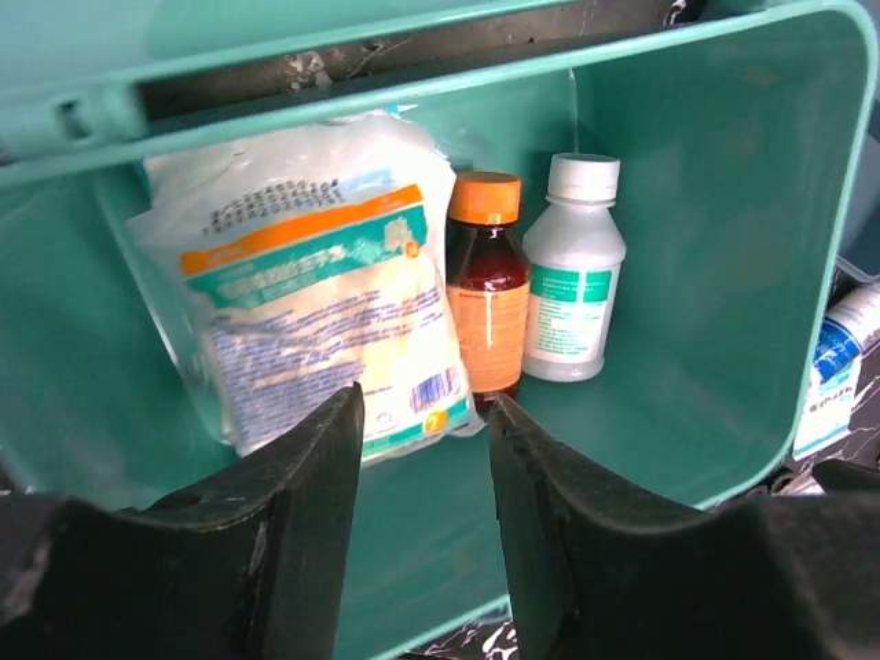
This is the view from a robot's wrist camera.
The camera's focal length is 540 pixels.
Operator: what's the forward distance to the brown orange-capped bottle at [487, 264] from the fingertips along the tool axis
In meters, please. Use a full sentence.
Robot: The approach depth from the fingertips to the brown orange-capped bottle at [487, 264] is about 0.078m.
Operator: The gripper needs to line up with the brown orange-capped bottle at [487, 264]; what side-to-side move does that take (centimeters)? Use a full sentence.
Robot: Seen from the wrist camera, the brown orange-capped bottle at [487, 264] is offset from the fingertips by 2.4cm right.
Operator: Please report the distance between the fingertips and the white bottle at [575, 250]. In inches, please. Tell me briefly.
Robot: The white bottle at [575, 250] lies roughly 4.5in from the fingertips.
